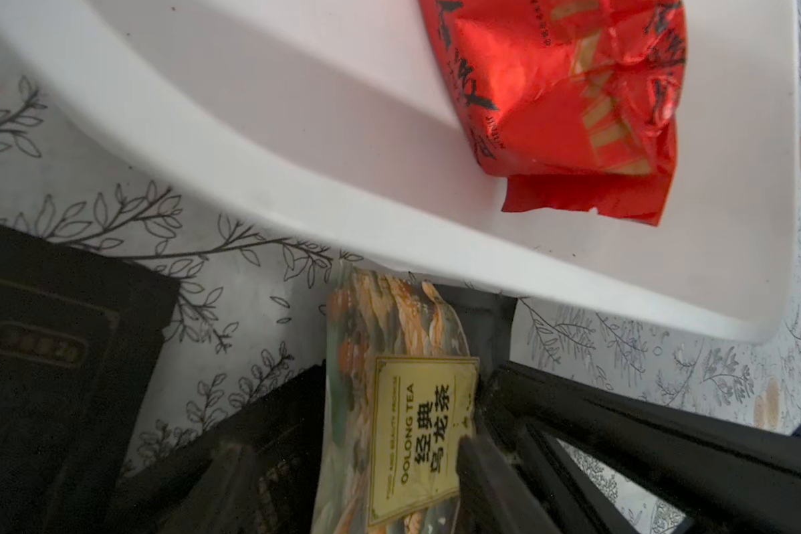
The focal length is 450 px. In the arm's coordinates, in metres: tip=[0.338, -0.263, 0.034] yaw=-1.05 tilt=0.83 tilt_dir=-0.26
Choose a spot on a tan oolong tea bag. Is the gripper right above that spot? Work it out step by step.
Tan oolong tea bag: at (394, 429)
Spot straight below the gripper: (322, 445)
Offset right in the picture ≈ 0.021 m
Offset up in the picture ≈ -0.001 m
Picture right, in the arm's axes = (cos(yaw), sin(yaw)) = (cos(-1.05), sin(-1.05)) = (0.498, -0.867)
Picture up, in the arm's axes = (-sin(yaw), cos(yaw)) = (0.867, 0.498)
Move = offset right × picture right + offset up × picture up = 0.021 × (0.498, -0.867) + (-0.001) × (0.867, 0.498) = (0.010, -0.019) m
Target = tip + move = (0.338, -0.263) + (0.010, -0.019) = (0.348, -0.282) m
Distance to move = √(0.010² + (-0.019)²) = 0.021 m
Lined up (within 0.02 m)? 0.021 ≥ 0.02, so no
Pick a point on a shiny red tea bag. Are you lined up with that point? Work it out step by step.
Shiny red tea bag: at (554, 31)
Spot straight below the gripper: (322, 445)
Offset right in the picture ≈ 0.044 m
Offset up in the picture ≈ 0.091 m
Picture right, in the arm's axes = (cos(yaw), sin(yaw)) = (cos(-1.05), sin(-1.05)) = (0.498, -0.867)
Picture up, in the arm's axes = (-sin(yaw), cos(yaw)) = (0.867, 0.498)
Move = offset right × picture right + offset up × picture up = 0.044 × (0.498, -0.867) + 0.091 × (0.867, 0.498) = (0.101, 0.007) m
Target = tip + move = (0.338, -0.263) + (0.101, 0.007) = (0.439, -0.256) m
Distance to move = √(0.101² + 0.007²) = 0.101 m
Lined up (within 0.02 m)? 0.101 ≥ 0.02, so no
